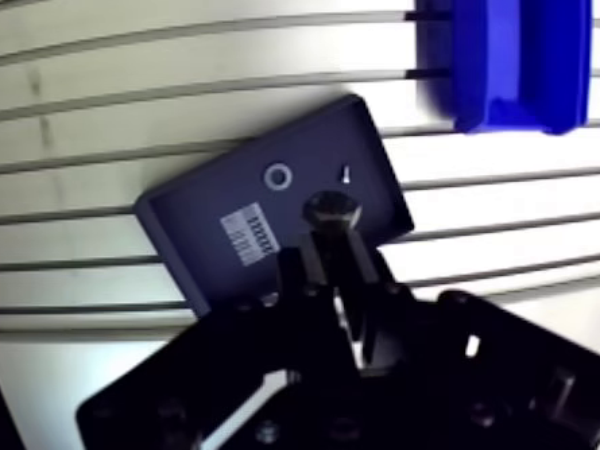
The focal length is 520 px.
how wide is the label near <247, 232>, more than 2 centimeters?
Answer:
yes
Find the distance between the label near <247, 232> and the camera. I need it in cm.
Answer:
Somewhere near 45.5 centimeters.
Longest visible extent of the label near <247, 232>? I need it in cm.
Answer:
I'd guess 5.1 centimeters.
